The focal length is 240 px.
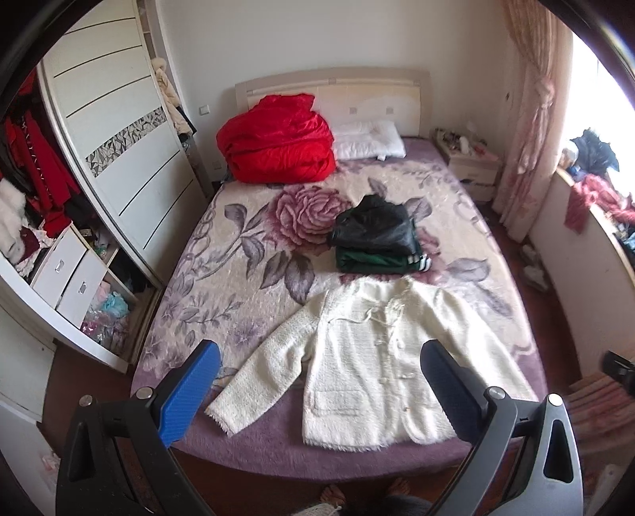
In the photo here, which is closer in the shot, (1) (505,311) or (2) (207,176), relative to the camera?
(1) (505,311)

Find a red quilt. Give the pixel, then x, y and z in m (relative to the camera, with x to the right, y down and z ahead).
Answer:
(278, 139), at (-0.290, -0.916, 1.530)

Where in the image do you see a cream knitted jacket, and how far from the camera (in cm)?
[369,357], 88.8 cm

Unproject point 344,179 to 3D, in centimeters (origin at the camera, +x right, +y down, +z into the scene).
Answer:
(18.6, -67.6, 173.3)

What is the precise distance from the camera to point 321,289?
3.708 ft

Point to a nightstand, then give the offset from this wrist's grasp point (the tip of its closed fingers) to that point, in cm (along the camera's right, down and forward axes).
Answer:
(472,167), offset (157.4, -108.9, 186.2)

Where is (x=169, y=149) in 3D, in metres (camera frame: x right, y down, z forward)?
(-1.550, -1.245, 1.953)

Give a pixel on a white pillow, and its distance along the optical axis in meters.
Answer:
(369, 139), 1.957 meters

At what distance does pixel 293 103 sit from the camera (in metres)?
1.650

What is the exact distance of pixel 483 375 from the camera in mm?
726

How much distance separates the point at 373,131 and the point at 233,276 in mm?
1810

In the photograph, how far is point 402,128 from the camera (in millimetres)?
2120

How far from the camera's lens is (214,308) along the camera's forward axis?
3.705ft

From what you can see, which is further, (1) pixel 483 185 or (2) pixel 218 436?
(1) pixel 483 185

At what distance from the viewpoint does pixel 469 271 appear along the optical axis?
1093 millimetres

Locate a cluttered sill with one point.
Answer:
[595,199]

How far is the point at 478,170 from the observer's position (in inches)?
79.16

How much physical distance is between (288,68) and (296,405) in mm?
2699

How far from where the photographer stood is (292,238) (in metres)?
1.390

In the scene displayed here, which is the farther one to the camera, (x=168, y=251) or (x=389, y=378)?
(x=168, y=251)

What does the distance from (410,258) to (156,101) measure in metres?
2.689

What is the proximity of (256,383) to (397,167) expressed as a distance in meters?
1.797

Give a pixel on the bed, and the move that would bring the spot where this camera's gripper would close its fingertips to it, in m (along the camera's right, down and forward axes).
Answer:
[254, 445], offset (-0.240, 0.611, 0.578)
